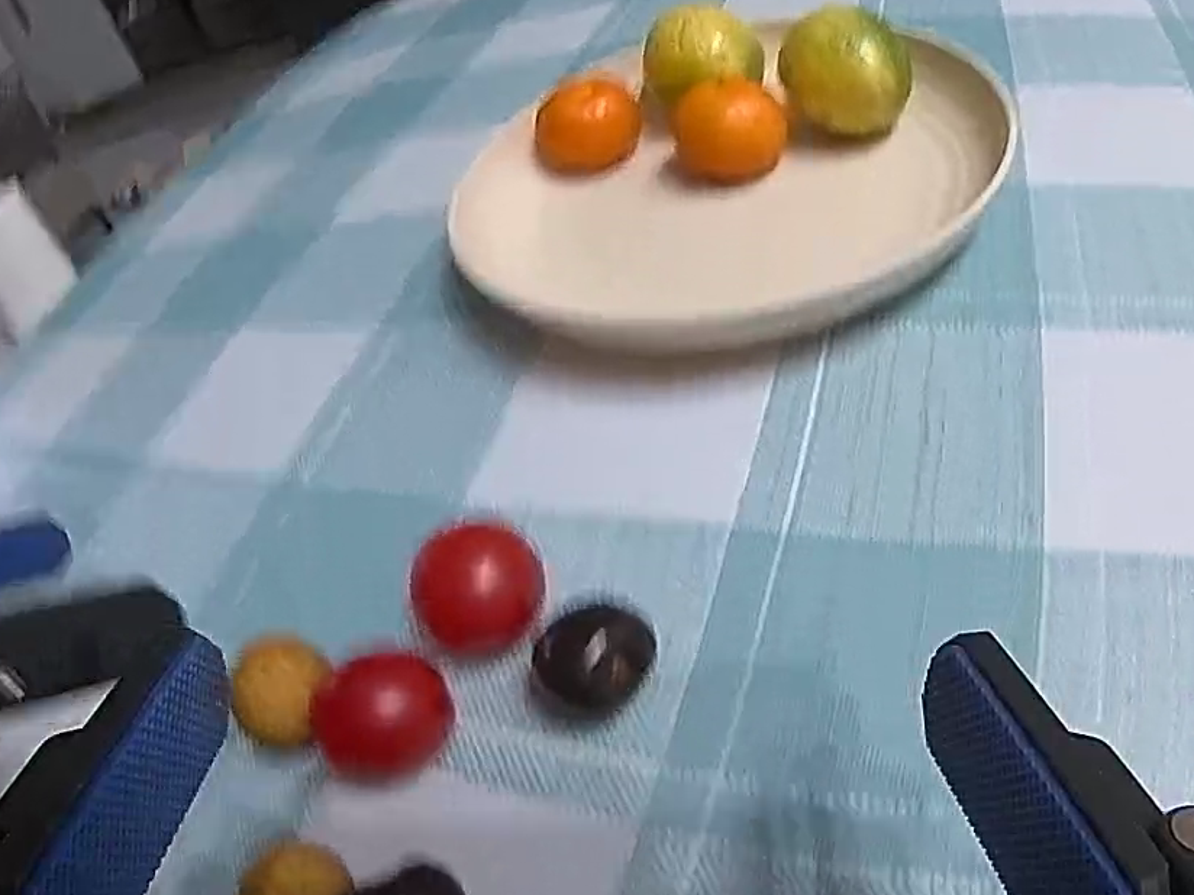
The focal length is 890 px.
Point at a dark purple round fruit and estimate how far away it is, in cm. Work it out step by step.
Location: (594, 653)
Edge pixels: (552, 696), (636, 612)
Span in pixels = sqrt((636 - 552)^2 + (696 - 612)^2) = 119 px
Real span ≈ 2.6 cm
Depth = focal length * real span / span in pixels = 890 * 2.6 / 119 = 19.4 cm
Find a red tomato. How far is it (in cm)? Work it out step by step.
Location: (474, 588)
Edge pixels: (410, 587), (544, 587)
Span in pixels = 544 - 410 = 134 px
Real span ≈ 3.1 cm
Depth = focal length * real span / span in pixels = 890 * 3.1 / 134 = 20.6 cm
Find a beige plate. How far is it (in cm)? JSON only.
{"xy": [635, 255], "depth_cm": 31.0}
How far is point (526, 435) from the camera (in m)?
0.27
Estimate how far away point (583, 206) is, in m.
0.34
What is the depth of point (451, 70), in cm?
52.0
